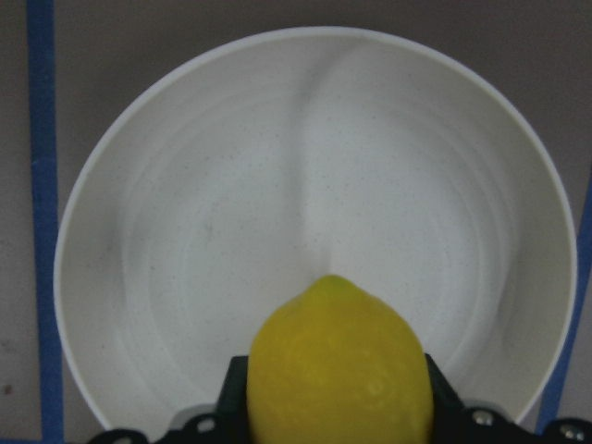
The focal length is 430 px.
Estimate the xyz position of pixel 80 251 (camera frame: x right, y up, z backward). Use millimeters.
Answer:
(-80, -11, -158)

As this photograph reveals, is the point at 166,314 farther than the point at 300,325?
Yes

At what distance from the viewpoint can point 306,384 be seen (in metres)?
0.13

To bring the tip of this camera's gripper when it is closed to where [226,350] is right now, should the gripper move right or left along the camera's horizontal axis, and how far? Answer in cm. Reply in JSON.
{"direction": "left", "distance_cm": 4.3}

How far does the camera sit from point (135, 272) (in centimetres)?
17.7

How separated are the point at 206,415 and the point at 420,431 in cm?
6.4

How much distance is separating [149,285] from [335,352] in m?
0.09

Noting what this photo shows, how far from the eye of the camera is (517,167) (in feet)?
0.54

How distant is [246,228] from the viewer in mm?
178

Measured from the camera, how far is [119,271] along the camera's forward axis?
0.570 feet

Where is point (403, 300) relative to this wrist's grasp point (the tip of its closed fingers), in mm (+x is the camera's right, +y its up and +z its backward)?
(35, 23, -29)

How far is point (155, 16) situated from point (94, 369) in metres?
0.14

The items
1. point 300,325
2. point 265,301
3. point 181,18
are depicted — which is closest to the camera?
point 300,325

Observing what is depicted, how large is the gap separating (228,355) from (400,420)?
3.38 inches

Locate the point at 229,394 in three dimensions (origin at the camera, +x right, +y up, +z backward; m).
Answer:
(-0.020, -0.051, -0.127)

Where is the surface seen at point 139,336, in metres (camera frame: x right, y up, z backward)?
(-0.067, -0.048, -0.181)

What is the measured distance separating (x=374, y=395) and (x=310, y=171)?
8.7 cm

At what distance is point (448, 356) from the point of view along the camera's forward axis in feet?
0.64

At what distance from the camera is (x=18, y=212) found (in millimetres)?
176

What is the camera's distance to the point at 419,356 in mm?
142

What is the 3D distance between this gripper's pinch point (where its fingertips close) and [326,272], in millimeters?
44

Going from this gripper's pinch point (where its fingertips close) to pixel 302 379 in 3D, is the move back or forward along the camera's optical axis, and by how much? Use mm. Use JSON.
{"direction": "back", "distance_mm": 26}

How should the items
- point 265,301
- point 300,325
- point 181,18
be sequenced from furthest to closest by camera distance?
point 265,301, point 181,18, point 300,325

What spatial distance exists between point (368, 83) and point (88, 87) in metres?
0.11

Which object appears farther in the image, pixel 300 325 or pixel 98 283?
pixel 98 283

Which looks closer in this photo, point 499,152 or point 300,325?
point 300,325

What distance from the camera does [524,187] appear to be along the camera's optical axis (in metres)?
0.17
